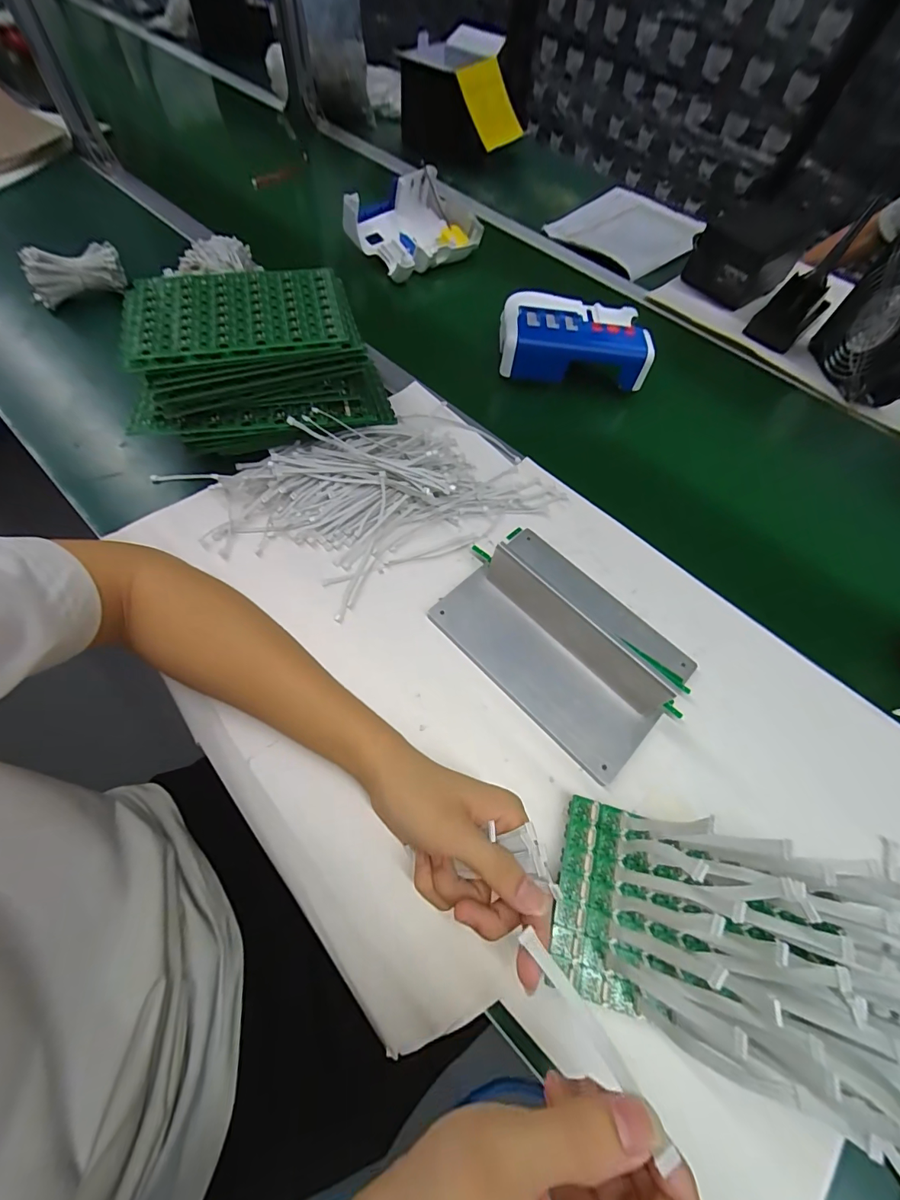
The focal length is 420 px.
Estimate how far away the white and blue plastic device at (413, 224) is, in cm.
69.0
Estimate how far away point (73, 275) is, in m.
0.548
